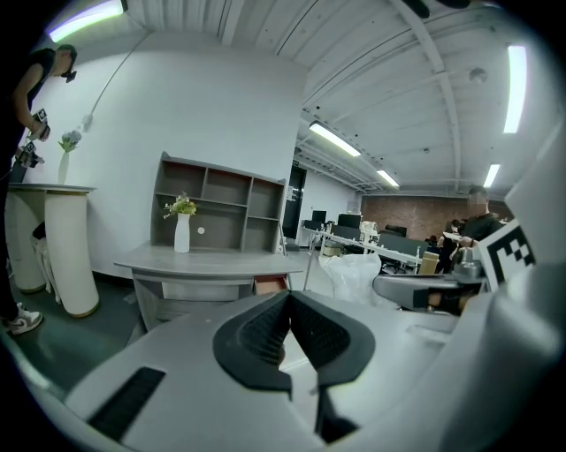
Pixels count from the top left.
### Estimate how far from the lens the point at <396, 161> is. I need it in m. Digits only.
2.75

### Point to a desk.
<211, 260>

